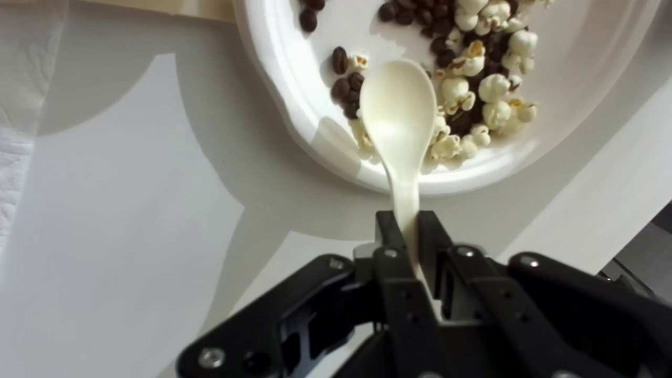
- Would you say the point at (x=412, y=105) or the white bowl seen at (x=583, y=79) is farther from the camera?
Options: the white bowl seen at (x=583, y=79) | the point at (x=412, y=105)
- the white bowl seen at (x=583, y=79)
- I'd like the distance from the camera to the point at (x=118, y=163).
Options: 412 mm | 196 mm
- 196 mm
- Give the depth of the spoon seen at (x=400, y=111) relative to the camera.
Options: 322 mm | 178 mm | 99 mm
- 178 mm
